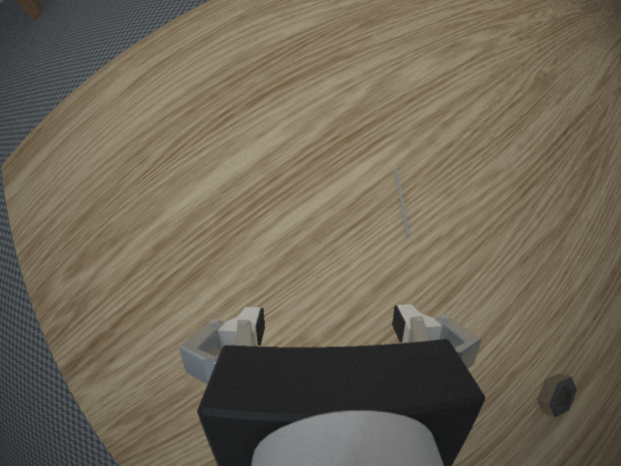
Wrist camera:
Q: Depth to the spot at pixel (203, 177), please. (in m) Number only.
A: 0.264
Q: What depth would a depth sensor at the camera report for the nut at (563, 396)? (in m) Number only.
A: 0.208
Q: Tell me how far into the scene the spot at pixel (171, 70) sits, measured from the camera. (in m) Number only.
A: 0.293
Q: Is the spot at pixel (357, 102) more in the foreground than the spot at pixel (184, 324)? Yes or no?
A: no
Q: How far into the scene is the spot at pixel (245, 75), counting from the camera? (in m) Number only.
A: 0.289
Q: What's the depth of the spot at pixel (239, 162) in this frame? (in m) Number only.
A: 0.267
